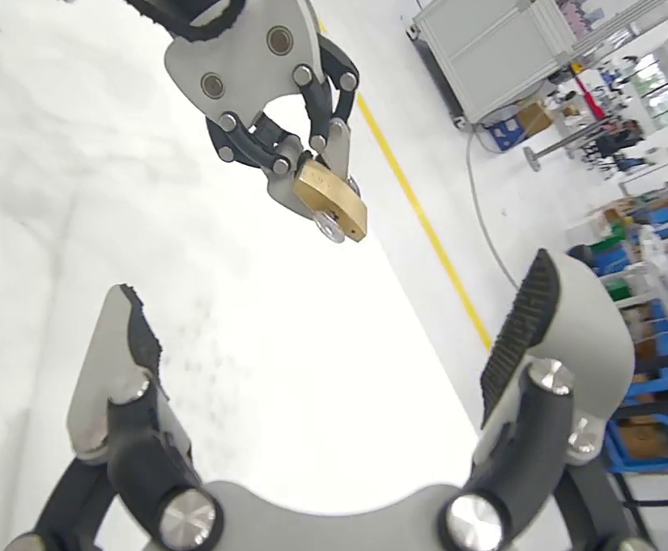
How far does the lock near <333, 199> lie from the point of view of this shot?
Roughly 20.3 cm from the viewpoint.
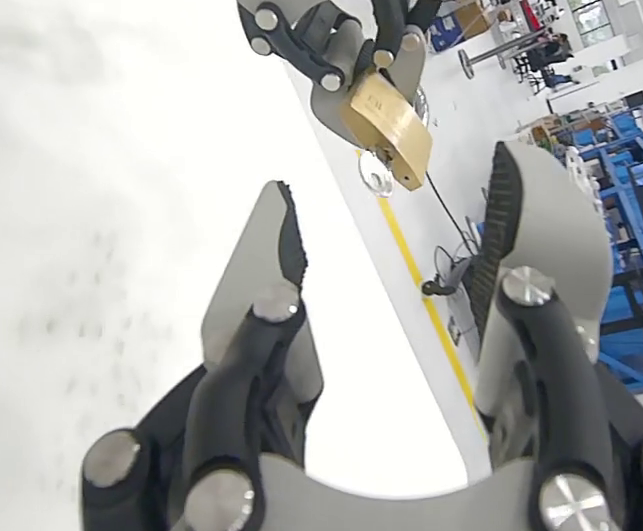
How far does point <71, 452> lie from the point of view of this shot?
Roughly 27.8 cm from the viewpoint.
